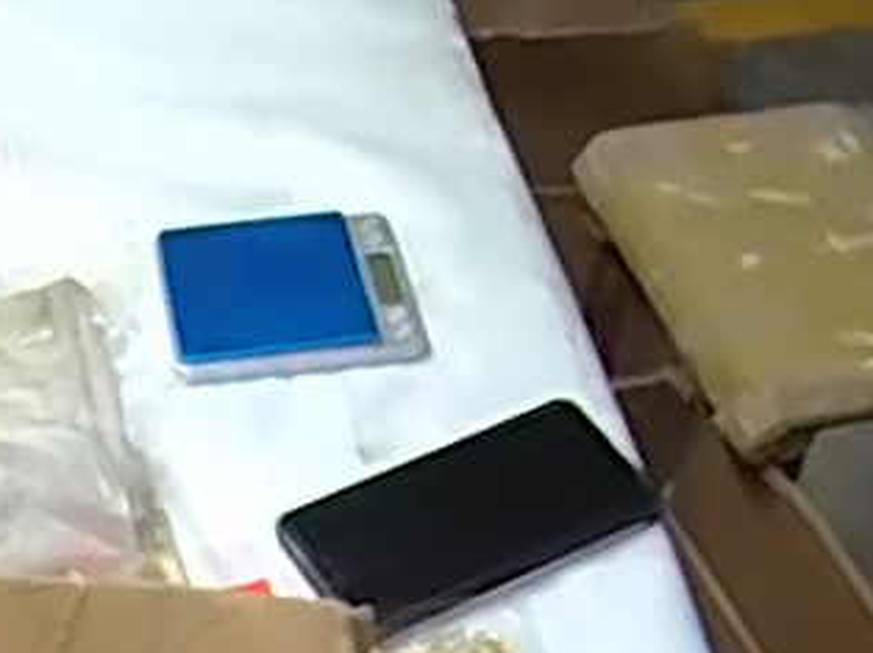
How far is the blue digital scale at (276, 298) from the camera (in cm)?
81.8
